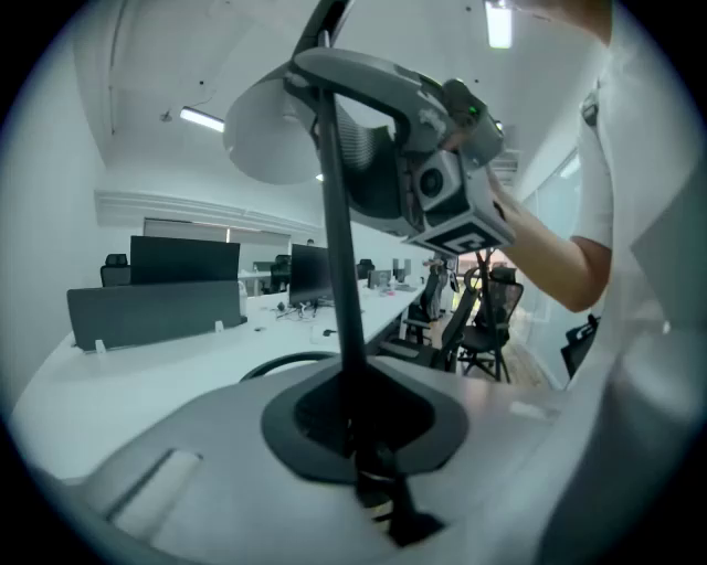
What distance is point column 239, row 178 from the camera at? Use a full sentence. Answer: In camera coordinates, point column 239, row 178 has a depth of 299.8 cm.
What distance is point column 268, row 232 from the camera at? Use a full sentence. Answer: In camera coordinates, point column 268, row 232 has a depth of 428.5 cm.
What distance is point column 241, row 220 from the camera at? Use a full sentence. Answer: In camera coordinates, point column 241, row 220 has a depth of 341.3 cm.
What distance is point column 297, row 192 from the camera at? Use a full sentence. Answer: In camera coordinates, point column 297, row 192 has a depth of 441.0 cm.
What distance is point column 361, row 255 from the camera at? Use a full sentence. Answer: In camera coordinates, point column 361, row 255 has a depth of 469.5 cm.
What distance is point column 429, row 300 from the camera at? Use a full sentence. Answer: In camera coordinates, point column 429, row 300 has a depth of 220.0 cm.
